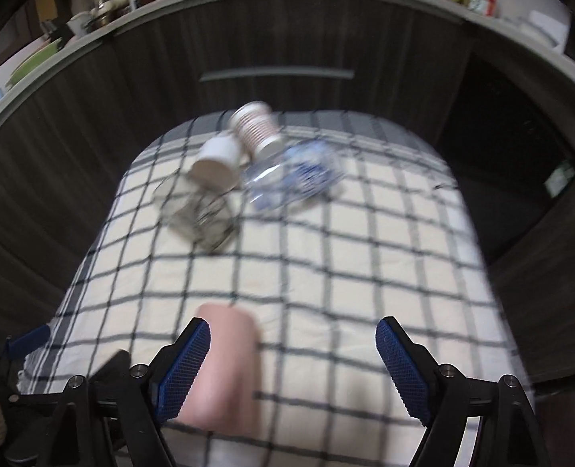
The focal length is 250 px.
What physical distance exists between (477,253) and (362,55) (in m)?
0.790

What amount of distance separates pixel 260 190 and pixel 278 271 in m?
0.098

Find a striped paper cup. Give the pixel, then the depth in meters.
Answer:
[255, 130], 0.348 meters

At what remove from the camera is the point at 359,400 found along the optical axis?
19.5cm

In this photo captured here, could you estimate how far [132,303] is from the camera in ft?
0.854

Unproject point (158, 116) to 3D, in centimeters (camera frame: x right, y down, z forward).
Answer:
(-62.8, -58.8, 99.3)

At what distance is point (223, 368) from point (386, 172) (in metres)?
0.351

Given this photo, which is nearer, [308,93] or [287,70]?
[287,70]

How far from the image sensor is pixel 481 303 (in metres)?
0.232

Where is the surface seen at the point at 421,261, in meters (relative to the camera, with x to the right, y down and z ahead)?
(0.170, 0.032, 0.278)

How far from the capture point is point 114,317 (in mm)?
248

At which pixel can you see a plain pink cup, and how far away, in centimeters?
[229, 364], 17.2 centimeters

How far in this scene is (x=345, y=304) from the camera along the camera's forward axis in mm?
254

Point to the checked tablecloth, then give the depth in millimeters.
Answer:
[369,260], 283 millimeters

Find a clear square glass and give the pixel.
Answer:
[197, 216]

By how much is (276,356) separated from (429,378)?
0.190 m

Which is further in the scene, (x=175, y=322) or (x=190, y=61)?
(x=190, y=61)

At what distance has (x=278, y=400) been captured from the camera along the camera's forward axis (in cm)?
20.0

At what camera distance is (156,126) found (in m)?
1.047

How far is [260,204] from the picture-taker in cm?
29.9

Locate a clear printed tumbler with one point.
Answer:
(293, 176)

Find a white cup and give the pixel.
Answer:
(217, 164)

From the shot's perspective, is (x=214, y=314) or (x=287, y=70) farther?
(x=287, y=70)
